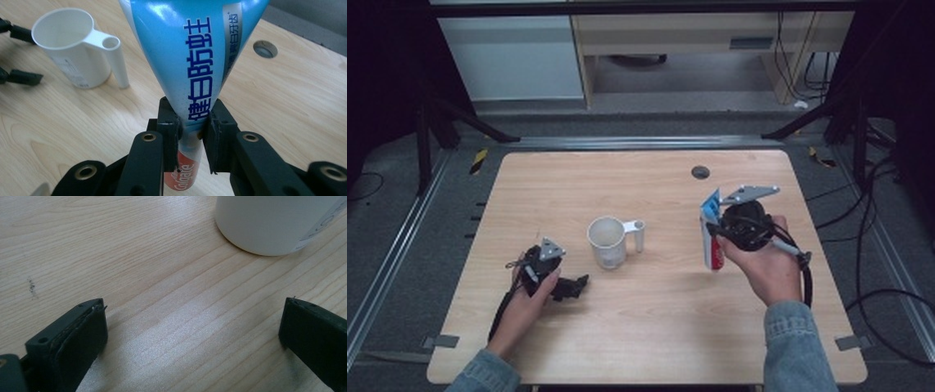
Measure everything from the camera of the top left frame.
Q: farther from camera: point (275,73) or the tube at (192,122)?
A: Point (275,73).
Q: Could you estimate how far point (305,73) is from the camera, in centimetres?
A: Approximately 33.1cm.
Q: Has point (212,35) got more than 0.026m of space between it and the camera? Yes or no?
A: Yes.
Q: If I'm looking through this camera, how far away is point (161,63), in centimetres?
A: Approximately 6.8cm.
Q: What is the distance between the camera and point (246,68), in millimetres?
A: Approximately 330mm.
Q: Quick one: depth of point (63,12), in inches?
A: Approximately 9.6in.
